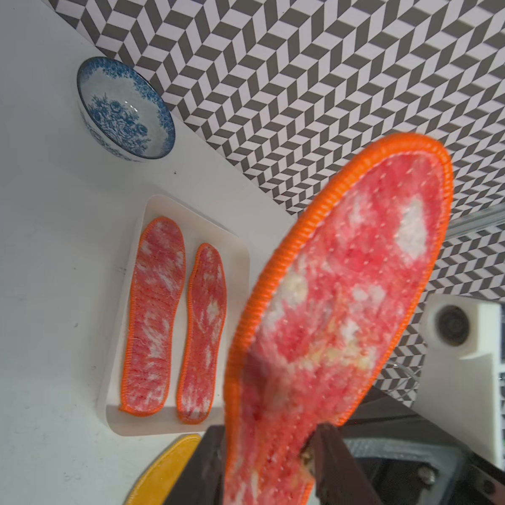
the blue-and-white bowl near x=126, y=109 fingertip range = 0.443 m
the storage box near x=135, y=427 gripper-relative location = left 0.134 m, down 0.208 m, forward 0.147 m
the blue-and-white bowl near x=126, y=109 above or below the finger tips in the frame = above
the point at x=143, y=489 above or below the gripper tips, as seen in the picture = below
